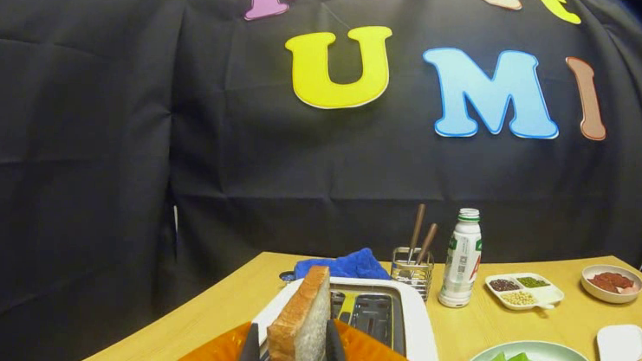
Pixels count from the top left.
the toaster at pixel (420, 322) camera distance: 0.161 metres
camera depth of the spot at (301, 127): 0.797 metres
more distant: the spot at (431, 105) or the spot at (252, 254): the spot at (252, 254)
point-to-point distance the toaster at pixel (420, 322)–the spot at (301, 127): 0.706 metres
the spot at (350, 138) camera range: 0.762 metres
